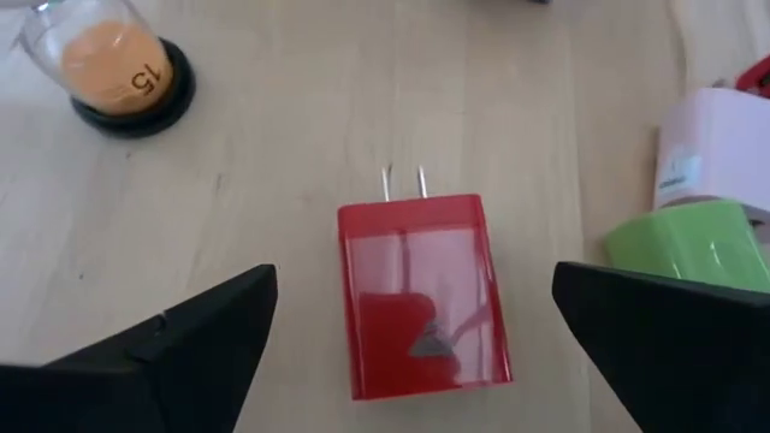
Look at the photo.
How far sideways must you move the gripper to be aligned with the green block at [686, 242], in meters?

right by 0.079 m

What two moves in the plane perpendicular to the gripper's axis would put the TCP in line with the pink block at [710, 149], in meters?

right by 0.100 m / up by 0.031 m

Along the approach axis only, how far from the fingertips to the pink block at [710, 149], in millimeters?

roughly 35 mm

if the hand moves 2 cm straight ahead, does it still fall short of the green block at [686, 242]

no

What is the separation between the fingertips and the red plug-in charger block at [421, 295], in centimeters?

roughly 0.5 cm

